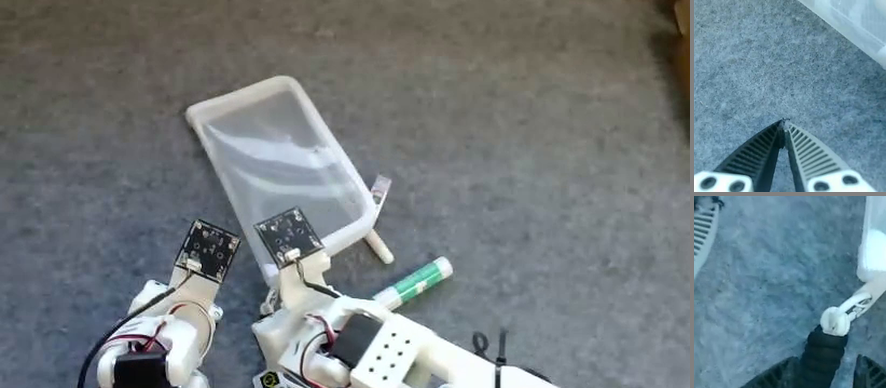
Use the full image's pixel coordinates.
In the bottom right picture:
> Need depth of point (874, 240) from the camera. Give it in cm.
11.4 centimeters
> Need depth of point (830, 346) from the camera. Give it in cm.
12.2 centimeters
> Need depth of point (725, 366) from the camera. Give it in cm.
16.5 centimeters
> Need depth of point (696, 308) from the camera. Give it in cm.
17.4 centimeters
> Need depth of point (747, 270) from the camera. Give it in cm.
16.7 centimeters
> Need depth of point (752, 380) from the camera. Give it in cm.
11.1 centimeters
